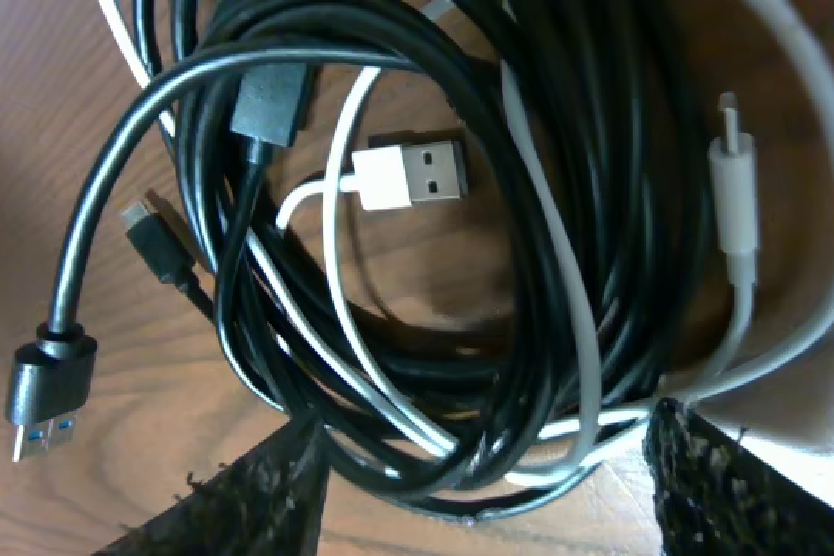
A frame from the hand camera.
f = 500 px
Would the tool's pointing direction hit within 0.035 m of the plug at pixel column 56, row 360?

nope

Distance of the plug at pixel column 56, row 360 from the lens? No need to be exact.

The distance between the lens and the plug at pixel column 56, row 360 is 0.10 m.

